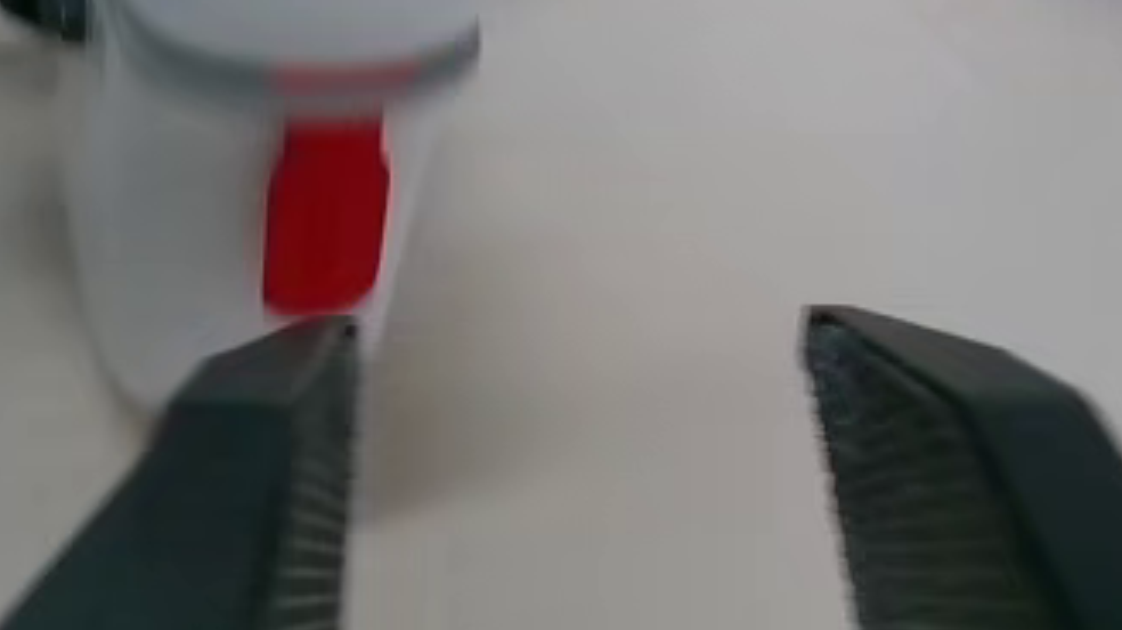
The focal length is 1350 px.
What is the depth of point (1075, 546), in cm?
6.5
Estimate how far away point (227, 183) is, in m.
0.17
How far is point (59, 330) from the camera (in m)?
0.21
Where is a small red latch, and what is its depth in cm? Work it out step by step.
Location: (326, 217)
Edge pixels: (268, 215), (388, 215)
Size in pixels = 388 - 268 = 120 px
Real size ≈ 1.5 cm
Depth = focal length * real size / size in pixels = 1350 * 1.5 / 120 = 16.9 cm
